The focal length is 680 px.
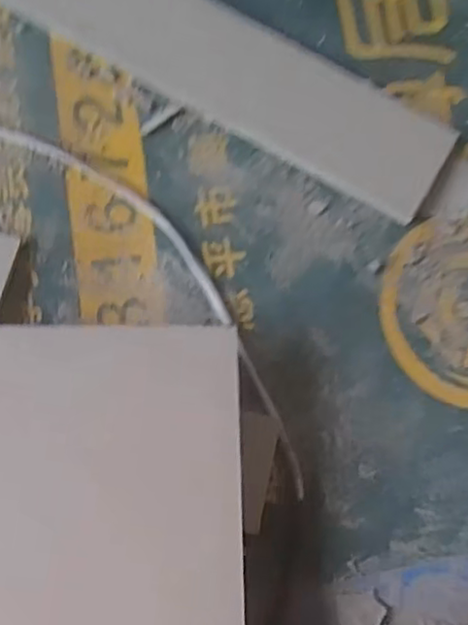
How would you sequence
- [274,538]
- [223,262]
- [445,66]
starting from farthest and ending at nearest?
[445,66], [223,262], [274,538]

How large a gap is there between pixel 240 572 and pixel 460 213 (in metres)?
0.351

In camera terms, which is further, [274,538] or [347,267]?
[347,267]

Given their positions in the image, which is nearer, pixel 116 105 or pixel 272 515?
pixel 272 515

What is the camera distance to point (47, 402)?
51.7 cm

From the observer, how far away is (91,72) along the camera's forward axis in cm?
61.9

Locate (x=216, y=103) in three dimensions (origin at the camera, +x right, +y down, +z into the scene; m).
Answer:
(-0.015, -0.176, 0.617)

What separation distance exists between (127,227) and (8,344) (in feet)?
0.450

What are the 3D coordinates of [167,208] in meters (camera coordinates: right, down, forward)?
(-0.055, -0.084, 0.587)

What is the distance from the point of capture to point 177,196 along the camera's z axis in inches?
23.26

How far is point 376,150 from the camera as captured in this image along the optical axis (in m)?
0.607

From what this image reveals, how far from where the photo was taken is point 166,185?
59.4 cm

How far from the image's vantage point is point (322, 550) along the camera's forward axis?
0.499 meters

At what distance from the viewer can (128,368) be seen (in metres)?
0.524

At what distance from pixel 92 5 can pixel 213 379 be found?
14.09 inches

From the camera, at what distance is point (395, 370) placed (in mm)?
552

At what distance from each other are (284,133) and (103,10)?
193 mm

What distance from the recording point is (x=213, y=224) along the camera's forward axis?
23.00 inches

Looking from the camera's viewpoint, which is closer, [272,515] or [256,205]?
[272,515]

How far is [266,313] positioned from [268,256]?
49 millimetres

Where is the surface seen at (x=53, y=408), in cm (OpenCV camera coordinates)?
(-13.8, 7.4, 51.5)

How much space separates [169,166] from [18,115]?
134mm

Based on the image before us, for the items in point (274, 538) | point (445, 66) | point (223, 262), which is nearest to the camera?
point (274, 538)
